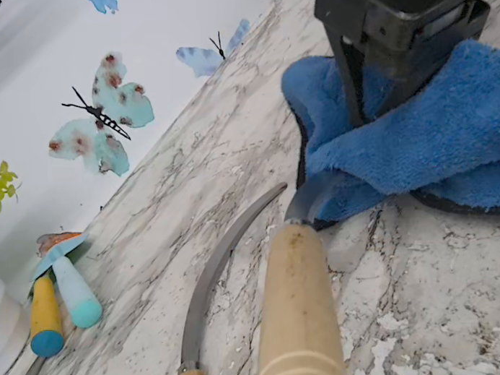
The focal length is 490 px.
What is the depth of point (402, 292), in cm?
26.1
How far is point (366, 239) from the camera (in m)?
0.30
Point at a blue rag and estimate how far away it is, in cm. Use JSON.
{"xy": [490, 127], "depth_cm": 20.5}
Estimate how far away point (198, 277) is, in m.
0.37
